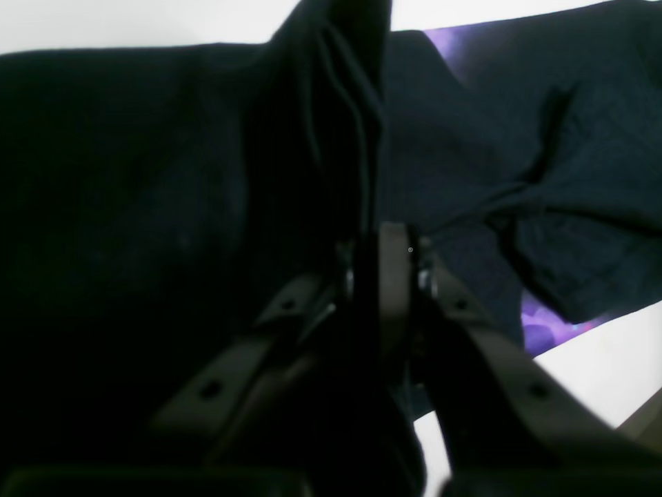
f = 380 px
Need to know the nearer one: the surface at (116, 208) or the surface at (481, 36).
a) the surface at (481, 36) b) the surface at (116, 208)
b
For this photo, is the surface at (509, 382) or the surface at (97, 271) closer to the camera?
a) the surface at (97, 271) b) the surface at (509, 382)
b
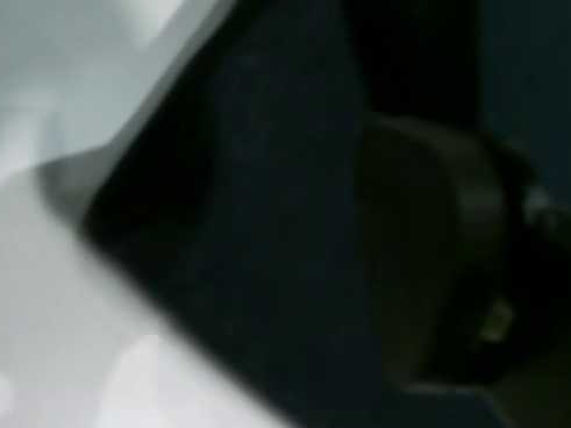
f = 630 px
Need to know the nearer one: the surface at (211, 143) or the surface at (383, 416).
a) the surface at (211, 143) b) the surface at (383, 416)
a
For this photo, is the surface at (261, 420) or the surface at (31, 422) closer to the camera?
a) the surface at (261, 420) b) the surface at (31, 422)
b
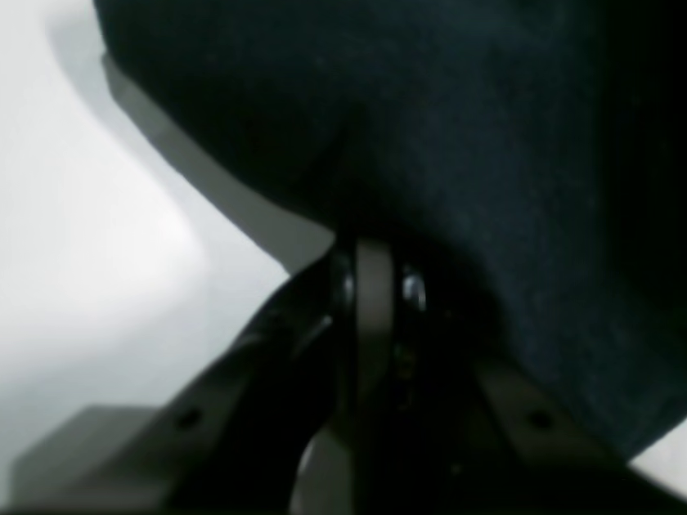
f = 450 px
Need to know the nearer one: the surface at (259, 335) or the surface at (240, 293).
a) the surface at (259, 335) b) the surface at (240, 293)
a
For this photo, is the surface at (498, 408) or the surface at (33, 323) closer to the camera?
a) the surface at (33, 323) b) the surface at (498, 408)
b
